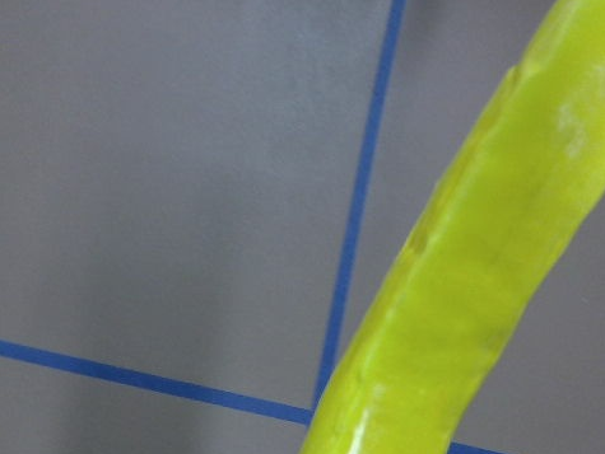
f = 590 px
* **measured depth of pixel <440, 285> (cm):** 14.9
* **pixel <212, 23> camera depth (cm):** 44.5
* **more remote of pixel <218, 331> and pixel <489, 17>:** pixel <489, 17>
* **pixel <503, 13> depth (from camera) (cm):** 47.2
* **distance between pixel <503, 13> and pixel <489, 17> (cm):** 1.2
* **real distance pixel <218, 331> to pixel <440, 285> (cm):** 27.6
